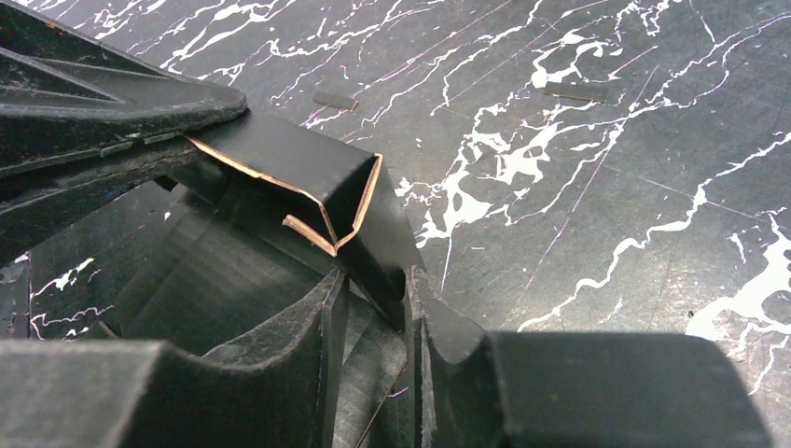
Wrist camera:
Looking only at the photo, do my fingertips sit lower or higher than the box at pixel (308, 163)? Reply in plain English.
In the photo, the fingertips appear lower than the box at pixel (308, 163).
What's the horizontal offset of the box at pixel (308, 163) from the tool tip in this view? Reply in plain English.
About 0.7 in left.
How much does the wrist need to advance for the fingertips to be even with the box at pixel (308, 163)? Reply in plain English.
About 0.3 in along the axis.
